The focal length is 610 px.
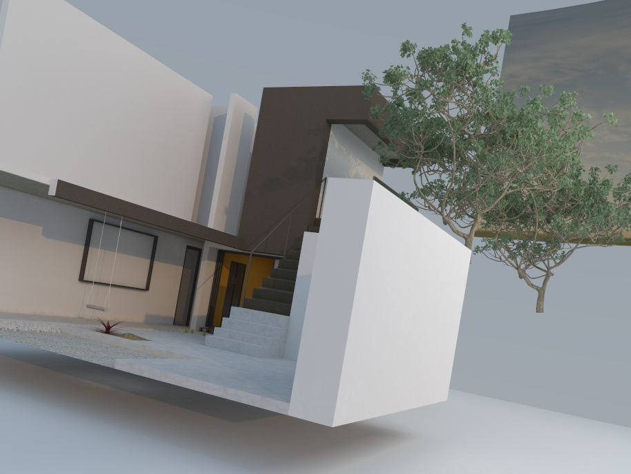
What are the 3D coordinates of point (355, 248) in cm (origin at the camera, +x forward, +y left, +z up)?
(578, -38, -11)

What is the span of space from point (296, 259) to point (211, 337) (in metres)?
2.76

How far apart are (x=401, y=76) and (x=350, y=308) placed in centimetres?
503

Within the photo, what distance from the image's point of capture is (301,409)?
18.8 ft

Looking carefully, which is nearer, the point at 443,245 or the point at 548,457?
the point at 443,245

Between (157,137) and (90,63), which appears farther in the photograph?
(157,137)

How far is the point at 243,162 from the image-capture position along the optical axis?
613 inches

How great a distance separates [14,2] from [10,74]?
1193 millimetres

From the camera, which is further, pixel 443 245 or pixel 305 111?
pixel 305 111

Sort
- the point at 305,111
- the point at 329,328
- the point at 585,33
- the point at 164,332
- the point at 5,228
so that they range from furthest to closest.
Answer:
the point at 585,33, the point at 305,111, the point at 164,332, the point at 5,228, the point at 329,328

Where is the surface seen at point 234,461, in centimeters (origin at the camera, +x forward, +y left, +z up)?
(612, 84, -233)

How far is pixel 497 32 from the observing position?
9470 millimetres

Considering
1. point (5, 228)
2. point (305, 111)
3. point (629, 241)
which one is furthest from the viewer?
point (629, 241)

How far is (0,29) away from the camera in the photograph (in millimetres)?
10638

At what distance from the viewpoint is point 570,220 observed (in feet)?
71.8

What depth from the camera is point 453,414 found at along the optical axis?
12.4 meters

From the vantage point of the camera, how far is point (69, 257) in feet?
39.6

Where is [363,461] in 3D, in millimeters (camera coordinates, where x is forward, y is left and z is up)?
(7069, -578, -2679)

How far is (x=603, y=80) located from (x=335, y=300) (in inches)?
796

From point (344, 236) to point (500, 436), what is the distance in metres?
6.66

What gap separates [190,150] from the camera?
49.2 feet

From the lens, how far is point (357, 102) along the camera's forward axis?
43.1 feet

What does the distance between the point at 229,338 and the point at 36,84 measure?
574 cm
